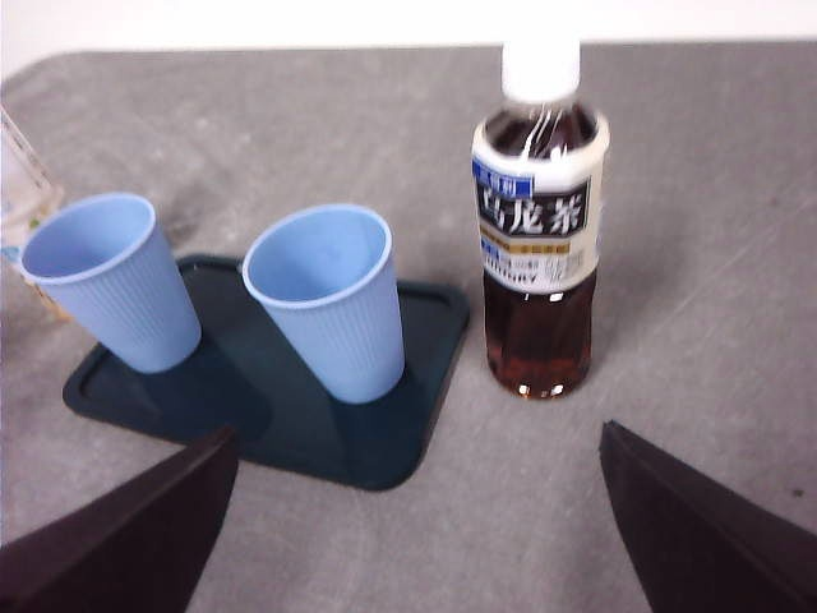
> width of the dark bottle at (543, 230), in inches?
2.2in
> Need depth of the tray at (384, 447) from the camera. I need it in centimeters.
34.6cm
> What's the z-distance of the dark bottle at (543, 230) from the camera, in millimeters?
256mm
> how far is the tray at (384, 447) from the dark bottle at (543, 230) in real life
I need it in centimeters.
16.7cm
